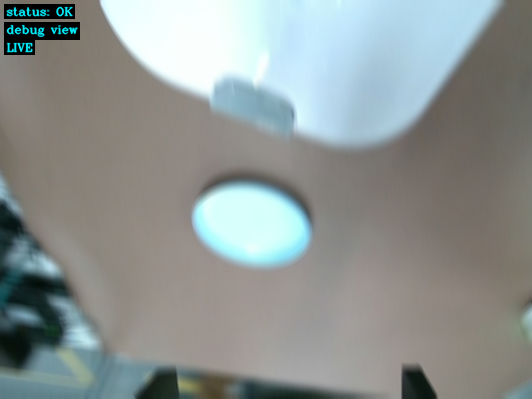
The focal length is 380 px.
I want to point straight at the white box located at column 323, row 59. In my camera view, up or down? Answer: up
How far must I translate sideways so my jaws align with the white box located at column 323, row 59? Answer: right: 1.8 centimetres
